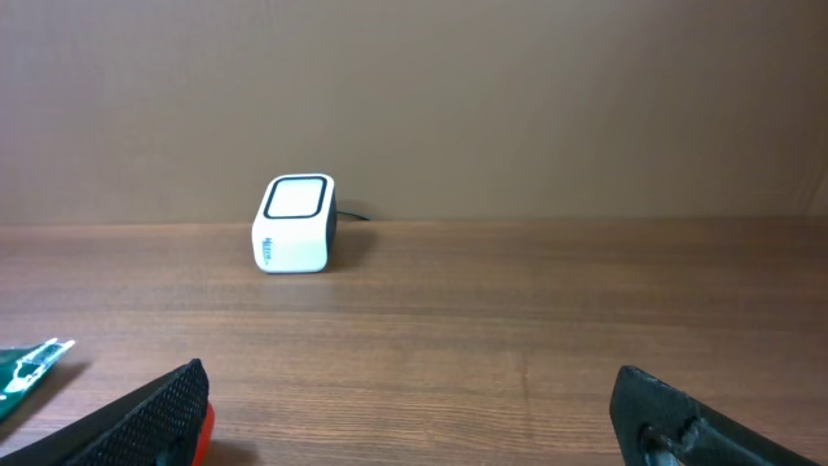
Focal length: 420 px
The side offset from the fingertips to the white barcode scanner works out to fourteen centimetres to the left.
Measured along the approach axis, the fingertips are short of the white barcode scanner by thirty-eight centimetres.
